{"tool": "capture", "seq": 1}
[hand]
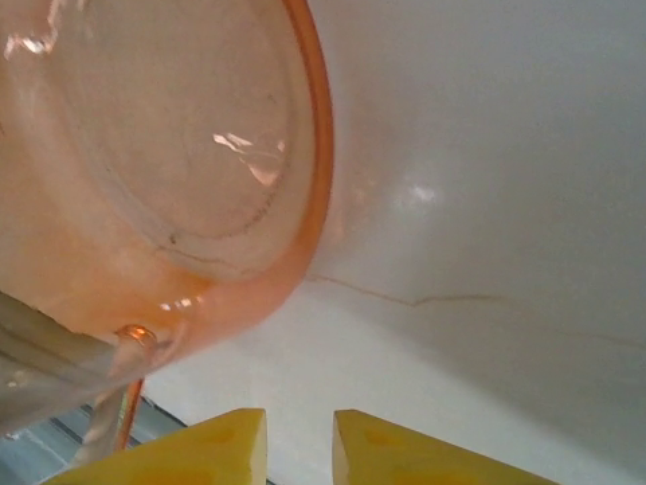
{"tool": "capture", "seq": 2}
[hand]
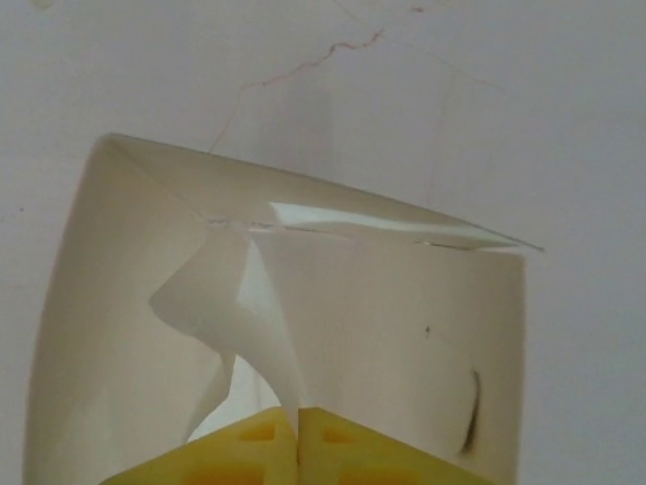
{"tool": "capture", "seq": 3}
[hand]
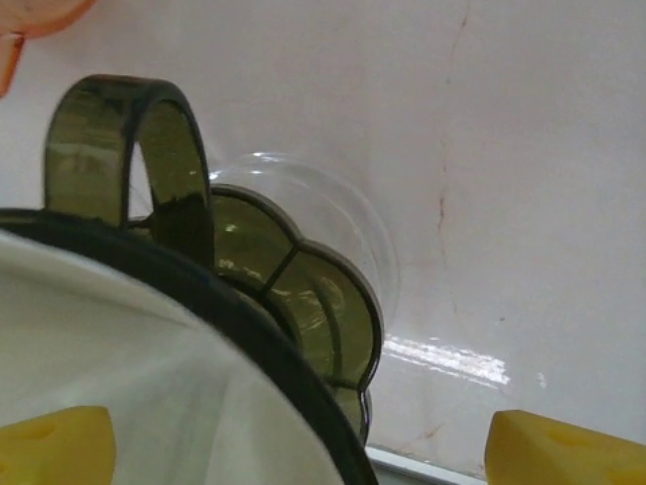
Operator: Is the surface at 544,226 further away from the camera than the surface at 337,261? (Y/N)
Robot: Y
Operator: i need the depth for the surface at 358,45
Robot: 22.1 cm
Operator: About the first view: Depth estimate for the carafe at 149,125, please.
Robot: 12.5 cm
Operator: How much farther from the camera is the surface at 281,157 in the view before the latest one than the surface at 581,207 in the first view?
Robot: 11.0 cm
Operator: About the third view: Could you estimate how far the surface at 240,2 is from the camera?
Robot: 22.4 cm
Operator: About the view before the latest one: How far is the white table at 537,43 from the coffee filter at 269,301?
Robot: 14.9 cm
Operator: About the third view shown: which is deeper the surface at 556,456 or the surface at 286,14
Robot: The surface at 286,14
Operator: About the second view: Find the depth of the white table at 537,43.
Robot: 21.6 cm
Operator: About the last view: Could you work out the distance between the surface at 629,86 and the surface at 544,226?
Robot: 6.1 cm
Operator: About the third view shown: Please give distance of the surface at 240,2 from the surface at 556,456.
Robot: 21.1 cm
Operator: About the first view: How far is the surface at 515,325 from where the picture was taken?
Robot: 9.2 cm
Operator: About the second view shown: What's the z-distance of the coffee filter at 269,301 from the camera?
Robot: 18.5 cm
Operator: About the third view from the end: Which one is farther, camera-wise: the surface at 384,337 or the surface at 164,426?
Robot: The surface at 164,426
